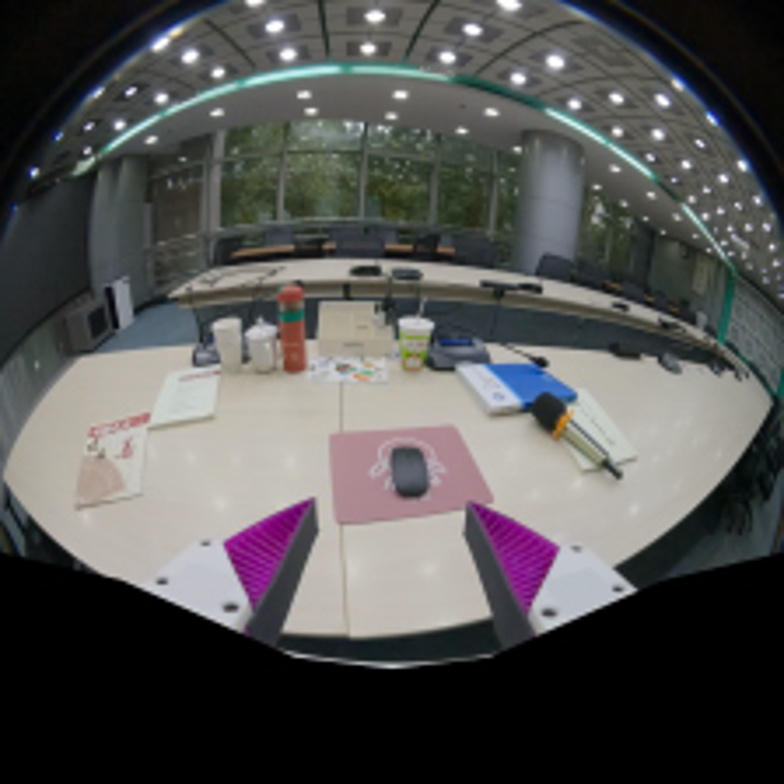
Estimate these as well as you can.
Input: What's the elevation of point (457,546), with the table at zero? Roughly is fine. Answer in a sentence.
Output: Measured up from the table, point (457,546) is at 0 in.
